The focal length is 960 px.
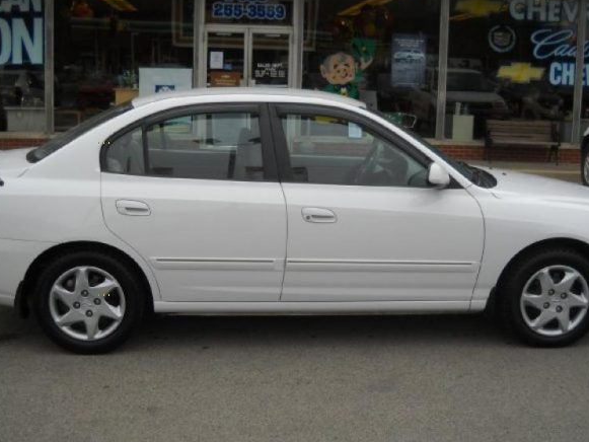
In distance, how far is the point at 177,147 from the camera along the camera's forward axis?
5.94 metres

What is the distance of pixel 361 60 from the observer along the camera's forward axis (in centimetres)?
1614

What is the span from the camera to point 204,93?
20.0 ft

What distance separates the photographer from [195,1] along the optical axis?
15.7 meters

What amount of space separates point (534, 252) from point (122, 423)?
110 inches

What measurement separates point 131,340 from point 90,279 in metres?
0.64

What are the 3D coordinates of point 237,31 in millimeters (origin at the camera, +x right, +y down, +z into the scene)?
(-932, -3102, 15864)

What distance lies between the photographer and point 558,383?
5528 mm

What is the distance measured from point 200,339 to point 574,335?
2416 millimetres

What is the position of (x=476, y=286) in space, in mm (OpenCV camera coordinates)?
(1146, 411, 6020)

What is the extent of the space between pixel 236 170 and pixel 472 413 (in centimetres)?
204

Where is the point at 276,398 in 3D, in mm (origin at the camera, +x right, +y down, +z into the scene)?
(-100, 971, 5226)

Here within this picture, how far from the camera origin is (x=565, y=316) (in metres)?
6.10

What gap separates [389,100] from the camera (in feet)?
53.4

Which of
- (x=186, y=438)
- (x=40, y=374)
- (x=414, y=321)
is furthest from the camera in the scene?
(x=414, y=321)

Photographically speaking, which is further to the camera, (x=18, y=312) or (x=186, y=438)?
(x=18, y=312)

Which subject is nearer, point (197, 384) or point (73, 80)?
point (197, 384)

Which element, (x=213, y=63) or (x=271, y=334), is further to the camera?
(x=213, y=63)

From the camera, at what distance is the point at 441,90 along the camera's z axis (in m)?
16.2

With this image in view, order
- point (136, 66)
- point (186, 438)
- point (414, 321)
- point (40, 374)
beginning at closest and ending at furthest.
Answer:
point (186, 438) < point (40, 374) < point (414, 321) < point (136, 66)

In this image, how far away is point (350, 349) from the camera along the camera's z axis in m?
6.14

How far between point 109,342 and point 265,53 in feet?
35.2

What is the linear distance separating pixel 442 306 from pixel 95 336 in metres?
2.15
